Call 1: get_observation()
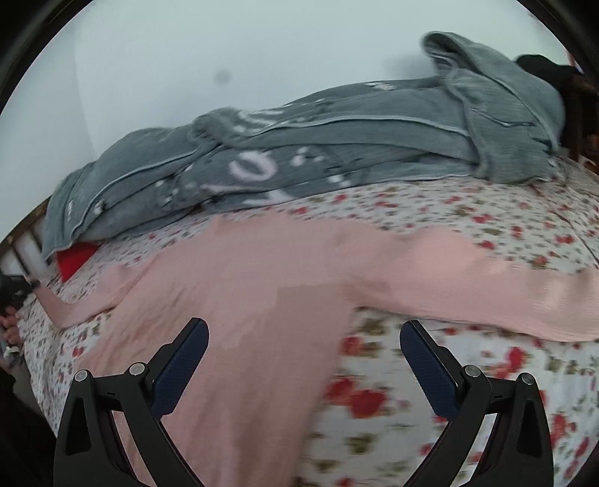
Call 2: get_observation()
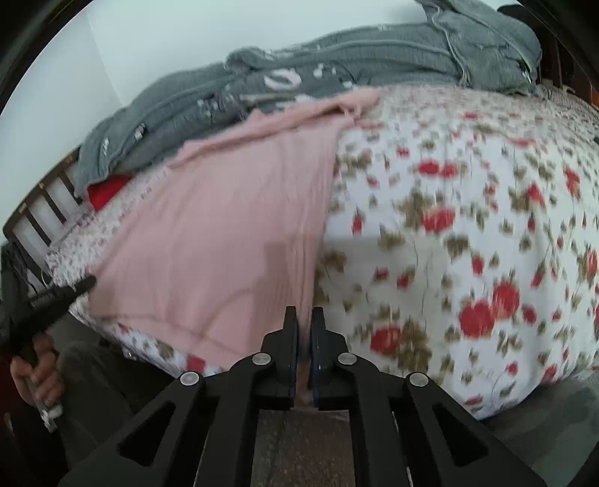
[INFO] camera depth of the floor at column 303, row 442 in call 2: 0.44 m
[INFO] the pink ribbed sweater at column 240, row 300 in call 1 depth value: 0.24 m
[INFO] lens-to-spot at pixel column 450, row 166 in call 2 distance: 0.13 m
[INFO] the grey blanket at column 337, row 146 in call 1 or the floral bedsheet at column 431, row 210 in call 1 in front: The floral bedsheet
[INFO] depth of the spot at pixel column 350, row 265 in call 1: 0.25 m
